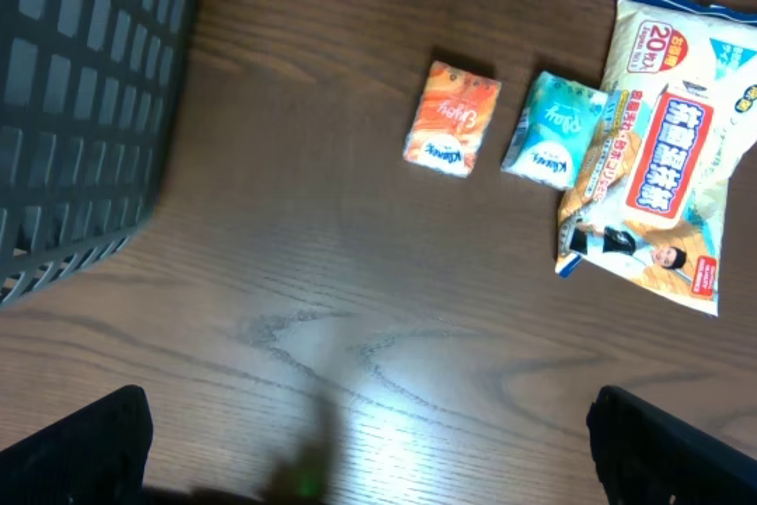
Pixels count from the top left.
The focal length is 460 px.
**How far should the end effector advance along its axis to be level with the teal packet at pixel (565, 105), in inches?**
10.6 inches.

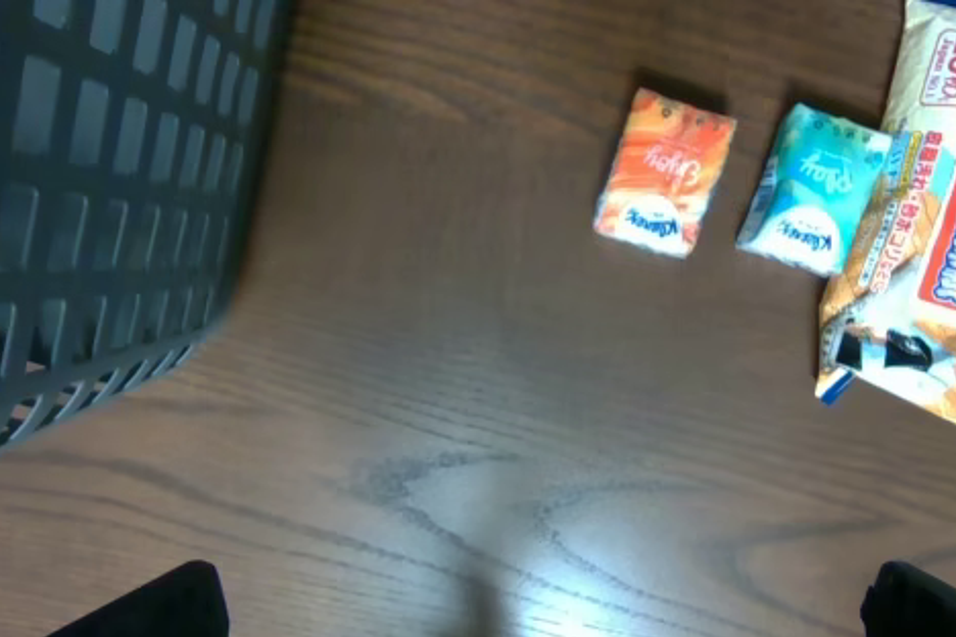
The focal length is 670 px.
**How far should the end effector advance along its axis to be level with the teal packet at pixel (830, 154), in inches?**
10.6 inches.

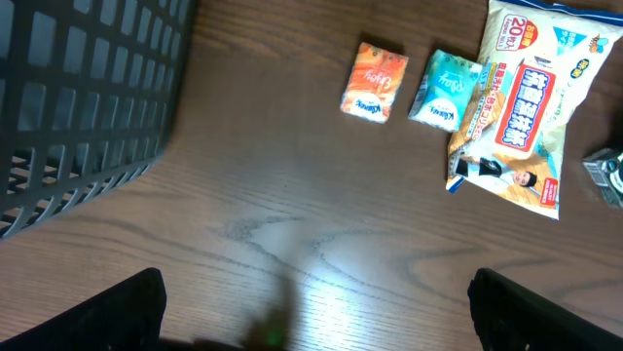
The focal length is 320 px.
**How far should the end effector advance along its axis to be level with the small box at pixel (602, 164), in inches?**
9.6 inches.

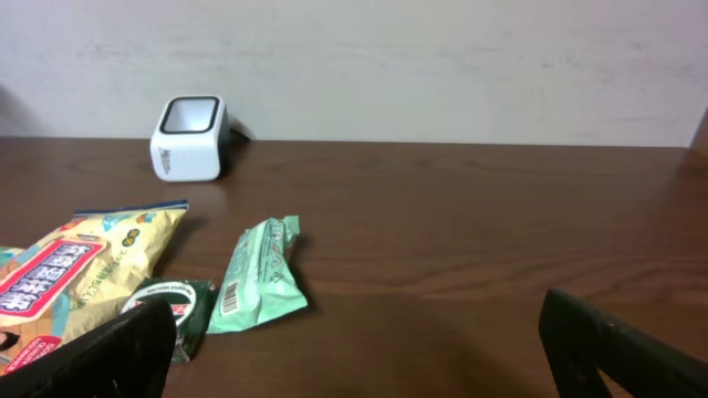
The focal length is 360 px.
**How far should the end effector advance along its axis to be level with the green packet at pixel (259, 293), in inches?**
6.0 inches.

